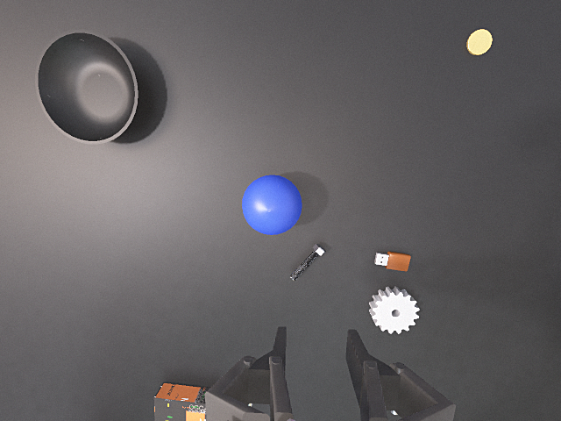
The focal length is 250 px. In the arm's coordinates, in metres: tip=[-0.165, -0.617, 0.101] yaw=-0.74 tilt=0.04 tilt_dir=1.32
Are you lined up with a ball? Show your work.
Ball: pixel (272, 204)
Where the gripper would land: (308, 270)
Gap right in the image ≈ -0.035 m
Gap up in the image ≈ 0.083 m
Image right, in the arm's axes = (cos(yaw), sin(yaw)) = (cos(-0.74), sin(-0.74)) = (0.738, -0.674)
Image up, in the arm's axes = (-sin(yaw), cos(yaw)) = (0.674, 0.738)
Move = gap right × image right + gap up × image up = -0.035 × (0.738, -0.674) + 0.083 × (0.674, 0.738) = (0.030, 0.085) m
Goal = tip + move = (-0.165, -0.617) + (0.030, 0.085) = (-0.135, -0.532) m
Length of the move = √(0.030² + 0.085²) = 0.090 m
Lined up (within 0.02 m)? 0.090 ≥ 0.02, so no
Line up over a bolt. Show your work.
Bolt: pixel (308, 260)
Where the gripper would land: (308, 270)
Gap right in the image ≈ -0.001 m
Gap up in the image ≈ 0.015 m
Image right, in the arm's axes = (cos(yaw), sin(yaw)) = (cos(-0.74), sin(-0.74)) = (0.738, -0.674)
Image up, in the arm's axes = (-sin(yaw), cos(yaw)) = (0.674, 0.738)
Move = gap right × image right + gap up × image up = -0.001 × (0.738, -0.674) + 0.015 × (0.674, 0.738) = (0.009, 0.012) m
Goal = tip + move = (-0.165, -0.617) + (0.009, 0.012) = (-0.156, -0.605) m
Length of the move = √(0.009² + 0.012²) = 0.015 m
Lined up before moving (within 0.02 m)? 0.015 < 0.02, so yes
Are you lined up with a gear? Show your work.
Gear: pixel (394, 316)
Where the gripper would land: (308, 270)
Gap right in the image ≈ 0.094 m
Gap up in the image ≈ -0.044 m
Image right, in the arm's axes = (cos(yaw), sin(yaw)) = (cos(-0.74), sin(-0.74)) = (0.738, -0.674)
Image up, in the arm's axes = (-sin(yaw), cos(yaw)) = (0.674, 0.738)
Move = gap right × image right + gap up × image up = 0.094 × (0.738, -0.674) + (-0.044) × (0.674, 0.738) = (0.040, -0.096) m
Goal = tip + move = (-0.165, -0.617) + (0.040, -0.096) = (-0.125, -0.713) m
Length of the move = √(0.040² + (-0.096)²) = 0.104 m
Lined up (within 0.02 m)? 0.104 ≥ 0.02, so no
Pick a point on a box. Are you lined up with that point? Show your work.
Box: pixel (180, 403)
Where the gripper would land: (308, 270)
Gap right in the image ≈ -0.147 m
Gap up in the image ≈ -0.163 m
Image right, in the arm's axes = (cos(yaw), sin(yaw)) = (cos(-0.74), sin(-0.74)) = (0.738, -0.674)
Image up, in the arm's axes = (-sin(yaw), cos(yaw)) = (0.674, 0.738)
Move = gap right × image right + gap up × image up = -0.147 × (0.738, -0.674) + (-0.163) × (0.674, 0.738) = (-0.218, -0.021) m
Goal = tip + move = (-0.165, -0.617) + (-0.218, -0.021) = (-0.383, -0.638) m
Length of the move = √((-0.218)² + (-0.021)²) = 0.219 m
Lined up (within 0.02 m)? 0.219 ≥ 0.02, so no
